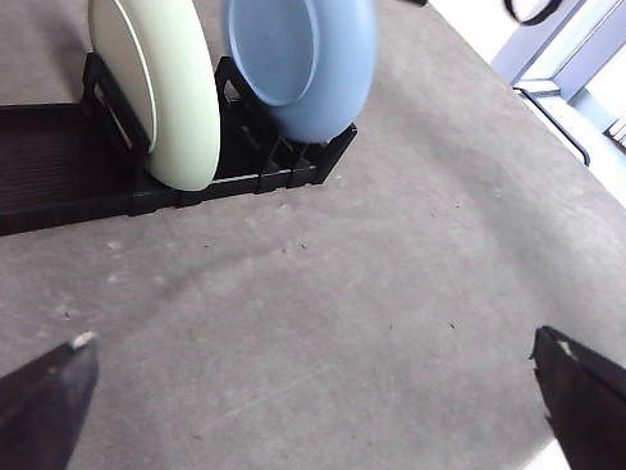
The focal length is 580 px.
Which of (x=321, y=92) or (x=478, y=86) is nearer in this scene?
(x=321, y=92)

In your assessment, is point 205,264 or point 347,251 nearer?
point 205,264

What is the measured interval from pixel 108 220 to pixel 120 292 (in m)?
0.07

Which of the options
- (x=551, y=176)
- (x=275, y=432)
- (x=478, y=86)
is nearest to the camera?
(x=275, y=432)

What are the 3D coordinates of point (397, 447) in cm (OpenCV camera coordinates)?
(6.5, 16.2, 45.3)

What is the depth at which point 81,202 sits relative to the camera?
43.6cm

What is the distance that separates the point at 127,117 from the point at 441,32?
757 millimetres

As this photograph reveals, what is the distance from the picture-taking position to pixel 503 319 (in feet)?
2.02

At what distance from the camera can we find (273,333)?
464 millimetres

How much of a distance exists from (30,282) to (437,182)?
48.3cm

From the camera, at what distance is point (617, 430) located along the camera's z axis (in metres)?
0.09

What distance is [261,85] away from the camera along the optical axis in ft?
1.70

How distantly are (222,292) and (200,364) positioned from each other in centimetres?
6.7

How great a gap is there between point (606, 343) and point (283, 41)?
50.1 cm

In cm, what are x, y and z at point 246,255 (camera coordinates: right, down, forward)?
(-5.8, 1.8, 50.4)

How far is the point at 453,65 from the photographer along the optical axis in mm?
969

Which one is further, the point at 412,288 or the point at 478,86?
the point at 478,86

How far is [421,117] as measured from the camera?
0.81 metres

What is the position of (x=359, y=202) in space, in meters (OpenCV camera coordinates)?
(0.050, -0.035, 0.625)

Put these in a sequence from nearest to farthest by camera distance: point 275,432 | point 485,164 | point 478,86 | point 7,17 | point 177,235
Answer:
point 275,432, point 177,235, point 7,17, point 485,164, point 478,86

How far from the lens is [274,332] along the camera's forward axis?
0.47m

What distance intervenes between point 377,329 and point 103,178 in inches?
10.51

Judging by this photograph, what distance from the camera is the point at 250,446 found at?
398 mm
